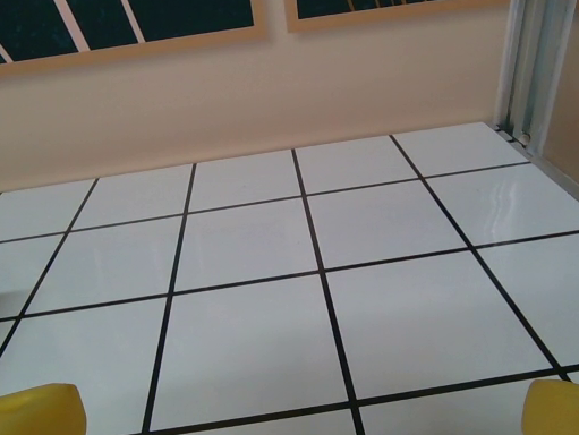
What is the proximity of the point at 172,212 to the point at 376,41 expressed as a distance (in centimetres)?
26.1

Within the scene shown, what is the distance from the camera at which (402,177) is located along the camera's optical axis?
38.4 cm

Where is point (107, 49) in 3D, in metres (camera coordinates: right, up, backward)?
(-0.173, 0.160, -0.432)

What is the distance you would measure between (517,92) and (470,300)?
31.0 cm

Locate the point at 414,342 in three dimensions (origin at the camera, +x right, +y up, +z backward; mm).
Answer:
(66, -66, -233)

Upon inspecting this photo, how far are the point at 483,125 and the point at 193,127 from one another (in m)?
0.297

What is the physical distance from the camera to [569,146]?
422 millimetres

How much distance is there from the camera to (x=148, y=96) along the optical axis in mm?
457

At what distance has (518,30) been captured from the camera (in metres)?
0.447

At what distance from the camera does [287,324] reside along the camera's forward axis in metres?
0.255

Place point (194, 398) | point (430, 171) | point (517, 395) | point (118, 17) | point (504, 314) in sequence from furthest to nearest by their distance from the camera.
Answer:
1. point (118, 17)
2. point (430, 171)
3. point (504, 314)
4. point (194, 398)
5. point (517, 395)

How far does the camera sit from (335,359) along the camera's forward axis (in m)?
0.229

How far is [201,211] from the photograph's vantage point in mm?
376

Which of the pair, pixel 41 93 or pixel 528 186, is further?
pixel 41 93

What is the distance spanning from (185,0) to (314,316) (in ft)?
1.056

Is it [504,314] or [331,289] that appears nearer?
[504,314]

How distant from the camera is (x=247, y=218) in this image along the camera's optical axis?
356mm

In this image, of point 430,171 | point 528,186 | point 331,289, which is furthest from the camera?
point 430,171

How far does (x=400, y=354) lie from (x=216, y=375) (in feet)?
0.315

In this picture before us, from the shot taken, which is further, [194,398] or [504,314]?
[504,314]

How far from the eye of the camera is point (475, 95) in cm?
48.7

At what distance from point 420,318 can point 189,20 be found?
344 mm

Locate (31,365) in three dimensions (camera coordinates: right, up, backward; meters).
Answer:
(-0.148, -0.085, -0.251)
